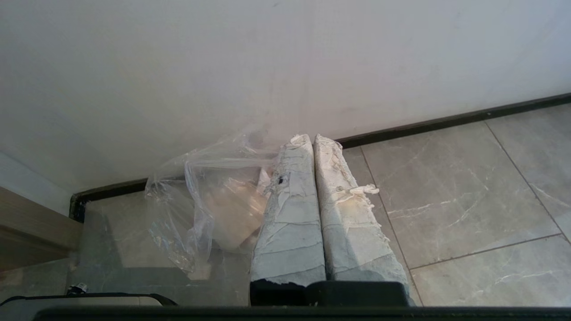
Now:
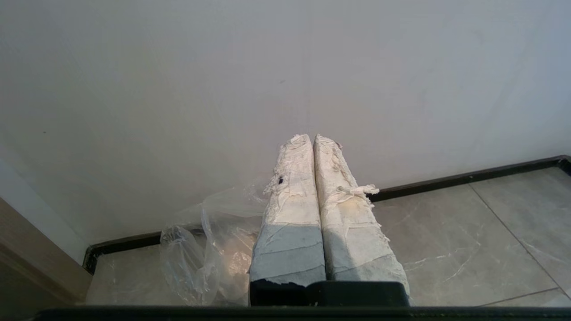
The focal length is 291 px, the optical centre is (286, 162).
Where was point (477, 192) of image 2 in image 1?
[492, 131]
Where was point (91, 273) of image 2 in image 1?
[80, 221]
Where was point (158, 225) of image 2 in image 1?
[144, 172]
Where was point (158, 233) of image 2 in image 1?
[144, 181]
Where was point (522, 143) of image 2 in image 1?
[556, 75]
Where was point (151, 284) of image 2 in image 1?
[144, 232]
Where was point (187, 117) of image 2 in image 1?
[155, 54]
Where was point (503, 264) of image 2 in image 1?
[509, 209]
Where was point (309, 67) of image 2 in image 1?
out of view
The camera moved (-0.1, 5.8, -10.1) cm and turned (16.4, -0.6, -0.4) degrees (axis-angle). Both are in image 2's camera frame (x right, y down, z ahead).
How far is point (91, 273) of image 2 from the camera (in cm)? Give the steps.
Match in image 1: (80, 221)
Lens distortion: small
Without the rotation = (80, 221) rotated by (-16.4, 0.6, 0.4) degrees = (62, 313)
Parallax in y = 313 - 273 = 40 px
Pixels from centre = 313 - 162 = 151 px
Depth = (focal length * move down - pixels from centre * move ahead) / parallax = (291 * 5.8 - 151 * (-10.1)) / 40 = (1687.8 - (-1525.1)) / 40 = 3212.9 / 40 = 80.3 cm
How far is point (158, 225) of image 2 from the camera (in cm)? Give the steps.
Match in image 1: (144, 172)
Lens distortion: small
Without the rotation = (144, 172) rotated by (-16.4, 0.6, 0.4) degrees = (140, 257)
Parallax in y = 257 - 225 = 32 px
Pixels from centre = 257 - 162 = 95 px
Depth = (focal length * move down - pixels from centre * move ahead) / parallax = (291 * 5.8 - 95 * (-10.1)) / 32 = (1687.8 - (-959.5)) / 32 = 2647.3 / 32 = 82.7 cm
